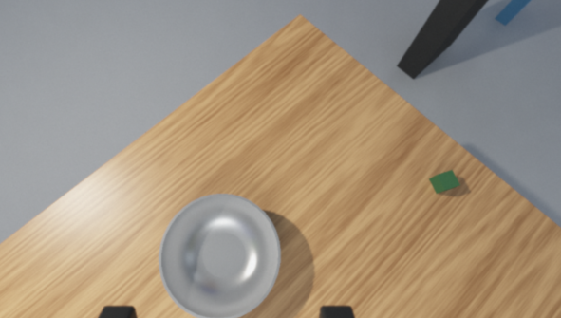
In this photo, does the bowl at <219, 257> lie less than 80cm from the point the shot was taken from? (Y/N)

Y

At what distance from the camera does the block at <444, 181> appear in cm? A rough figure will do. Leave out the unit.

43

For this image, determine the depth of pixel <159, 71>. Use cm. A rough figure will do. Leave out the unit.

157

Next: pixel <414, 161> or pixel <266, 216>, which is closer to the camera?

pixel <266, 216>

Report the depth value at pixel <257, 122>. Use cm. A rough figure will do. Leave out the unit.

47

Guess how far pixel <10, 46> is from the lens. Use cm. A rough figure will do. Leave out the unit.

158

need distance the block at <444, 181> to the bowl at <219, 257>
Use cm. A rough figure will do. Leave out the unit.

31

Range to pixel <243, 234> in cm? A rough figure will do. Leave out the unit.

41

